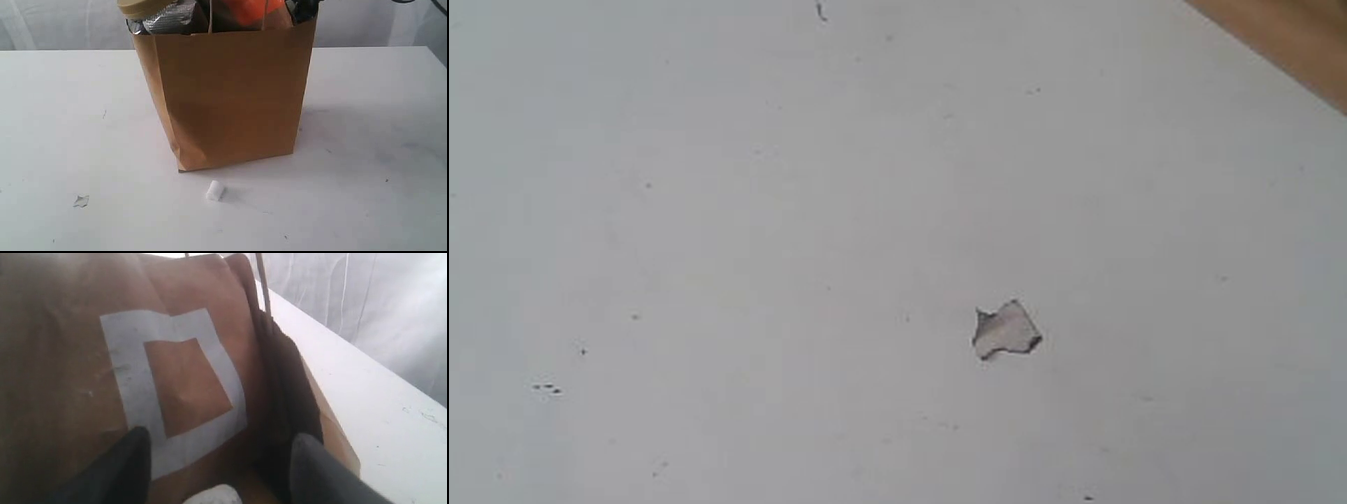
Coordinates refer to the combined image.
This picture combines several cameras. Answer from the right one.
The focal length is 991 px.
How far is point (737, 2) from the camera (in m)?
0.449
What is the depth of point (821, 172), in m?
0.365
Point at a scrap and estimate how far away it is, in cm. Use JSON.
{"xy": [1005, 327], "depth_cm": 30.6}
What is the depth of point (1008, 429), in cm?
28.0
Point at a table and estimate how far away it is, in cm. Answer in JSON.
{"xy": [638, 206], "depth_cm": 35.9}
